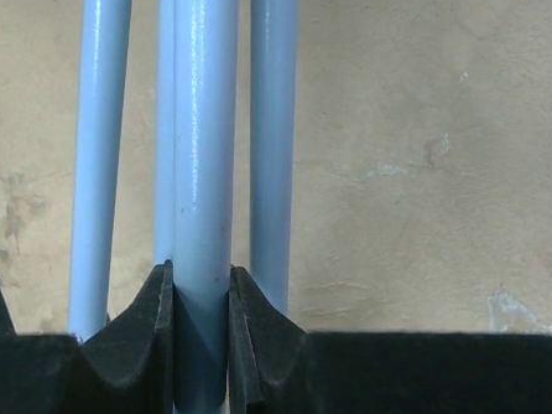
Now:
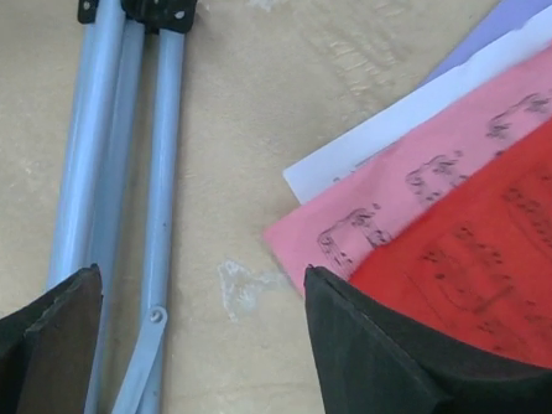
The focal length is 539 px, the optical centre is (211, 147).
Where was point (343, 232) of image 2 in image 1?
out of view
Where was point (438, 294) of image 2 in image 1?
out of view
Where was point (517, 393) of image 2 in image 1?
on the gripper
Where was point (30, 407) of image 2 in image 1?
on the gripper
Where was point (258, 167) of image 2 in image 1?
out of view
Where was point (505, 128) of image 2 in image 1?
out of view
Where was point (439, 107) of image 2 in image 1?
out of view
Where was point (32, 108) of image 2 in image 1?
hidden
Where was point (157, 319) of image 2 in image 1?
hidden
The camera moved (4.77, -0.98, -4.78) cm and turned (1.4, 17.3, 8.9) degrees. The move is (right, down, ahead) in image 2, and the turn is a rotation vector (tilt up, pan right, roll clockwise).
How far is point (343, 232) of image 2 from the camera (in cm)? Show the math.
In image 1: out of view, so can't triangulate
Depth by eye: about 26.6 cm
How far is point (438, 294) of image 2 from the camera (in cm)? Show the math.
In image 1: out of view, so can't triangulate
Depth by eye: about 25.9 cm
